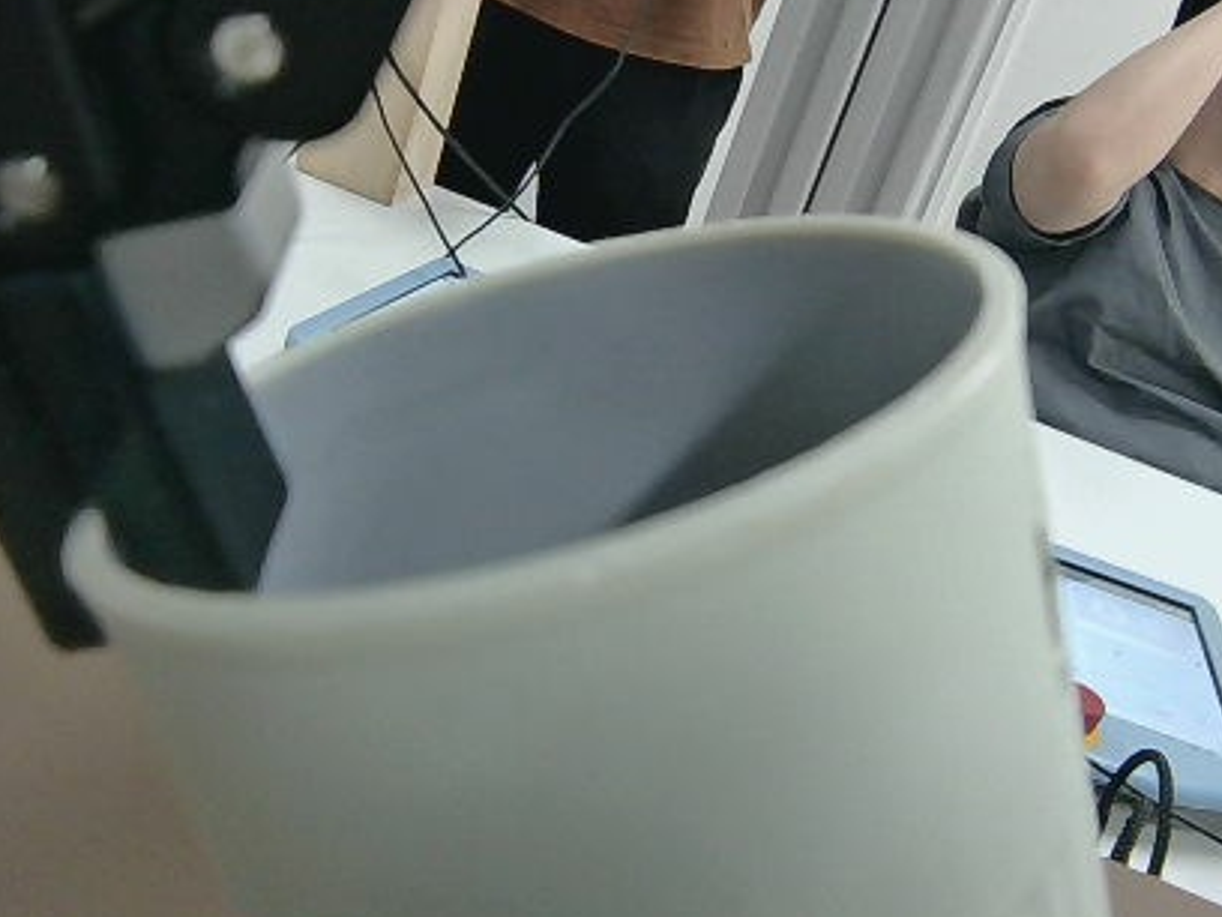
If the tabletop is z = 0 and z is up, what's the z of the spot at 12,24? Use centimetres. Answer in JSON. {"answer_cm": 30.5}
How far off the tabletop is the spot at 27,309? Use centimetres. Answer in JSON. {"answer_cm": 28.4}
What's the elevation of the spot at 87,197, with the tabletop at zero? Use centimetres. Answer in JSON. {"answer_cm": 29.4}
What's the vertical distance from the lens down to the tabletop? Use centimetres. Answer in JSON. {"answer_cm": 33.5}
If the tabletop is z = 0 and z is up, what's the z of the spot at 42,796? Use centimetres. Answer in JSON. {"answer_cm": 0.0}
